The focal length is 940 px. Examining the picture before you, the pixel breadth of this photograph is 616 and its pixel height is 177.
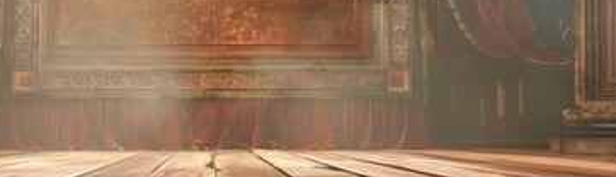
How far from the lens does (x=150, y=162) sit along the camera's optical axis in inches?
123

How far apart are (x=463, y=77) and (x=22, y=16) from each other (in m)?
2.44

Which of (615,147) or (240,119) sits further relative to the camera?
(240,119)

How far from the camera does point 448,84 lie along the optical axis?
5.34m

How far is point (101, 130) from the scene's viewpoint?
497 centimetres

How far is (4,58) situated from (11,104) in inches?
10.0

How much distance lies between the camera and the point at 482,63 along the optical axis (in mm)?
5324

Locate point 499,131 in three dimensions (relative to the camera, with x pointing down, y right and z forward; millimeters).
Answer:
(239, 1048, 5347)

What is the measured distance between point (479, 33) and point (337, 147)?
0.97 m

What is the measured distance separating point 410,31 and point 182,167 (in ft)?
8.92

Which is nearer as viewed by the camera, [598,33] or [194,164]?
[194,164]

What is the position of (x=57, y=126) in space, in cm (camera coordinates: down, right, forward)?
(21, -134, 494)

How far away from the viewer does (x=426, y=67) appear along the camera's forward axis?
17.2ft

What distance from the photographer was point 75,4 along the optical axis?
5071 mm

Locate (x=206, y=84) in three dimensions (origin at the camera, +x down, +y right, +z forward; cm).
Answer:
(-2, -55, 508)

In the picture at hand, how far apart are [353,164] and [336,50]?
2127 mm

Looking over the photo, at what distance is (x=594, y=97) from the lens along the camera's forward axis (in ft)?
13.8

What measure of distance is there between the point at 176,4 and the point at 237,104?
65 cm

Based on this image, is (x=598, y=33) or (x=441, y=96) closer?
(x=598, y=33)

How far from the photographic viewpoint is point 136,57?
5079mm

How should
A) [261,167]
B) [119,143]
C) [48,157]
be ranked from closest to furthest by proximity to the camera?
1. [261,167]
2. [48,157]
3. [119,143]

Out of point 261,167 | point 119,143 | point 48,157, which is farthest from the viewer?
point 119,143

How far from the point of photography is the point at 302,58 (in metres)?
5.18
